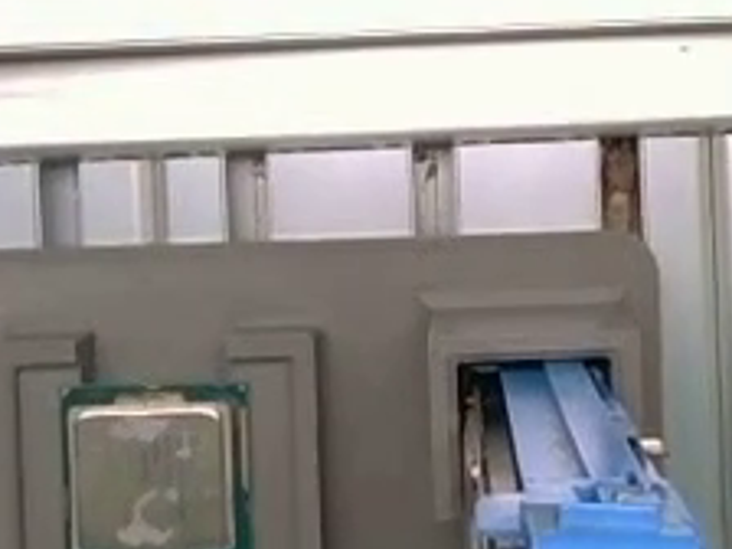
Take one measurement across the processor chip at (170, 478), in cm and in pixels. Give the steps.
Physical span ≈ 3.5 cm
Edge pixels: (68, 481), (241, 476)
Span in the image = sqrt((241 - 68)^2 + (481 - 476)^2) = 173 px
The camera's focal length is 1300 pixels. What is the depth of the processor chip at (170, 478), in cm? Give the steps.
Depth = focal length * physical span / span in the image = 1300 * 3.5 / 173 = 26.3 cm
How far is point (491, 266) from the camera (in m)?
0.271
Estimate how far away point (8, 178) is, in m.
0.276
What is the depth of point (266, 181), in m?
0.278
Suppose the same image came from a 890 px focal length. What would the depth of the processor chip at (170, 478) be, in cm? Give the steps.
Depth = focal length * physical span / span in the image = 890 * 3.5 / 173 = 18.0 cm
